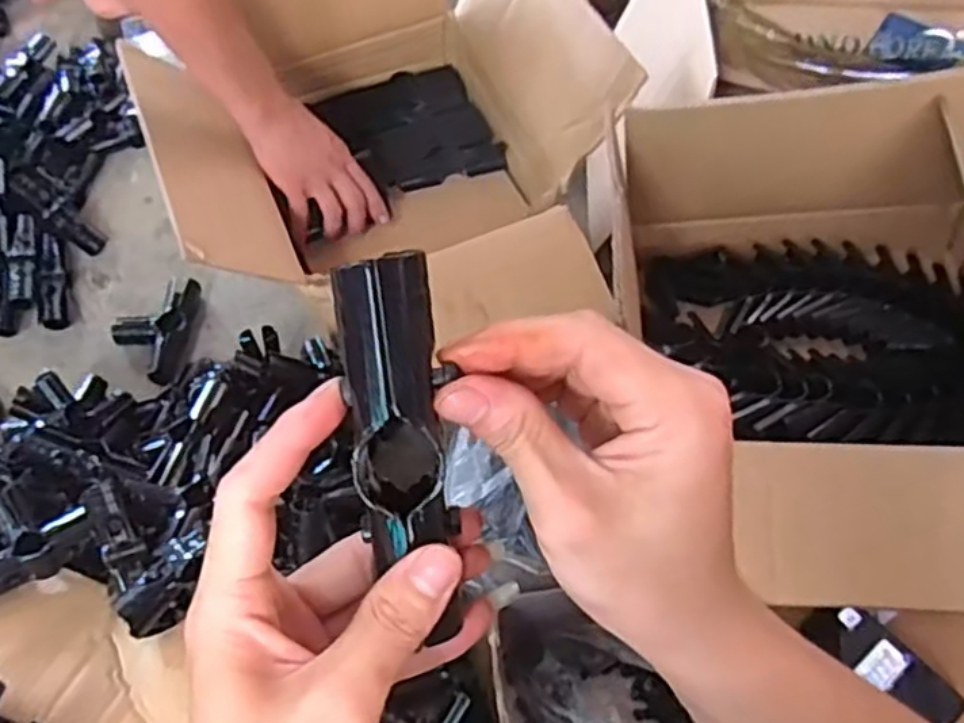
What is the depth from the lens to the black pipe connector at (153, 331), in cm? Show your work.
Edges: (113, 342), (202, 291)
Actual size across the view ≈ 11.8 cm
Size in the image = √((202 − 113)² + (342 − 291)²) = 103 px
Focal length ≈ 840 px
Depth = focal length × actual size ÷ size in the image = 840 × 11.8 ÷ 103 = 96.2 cm
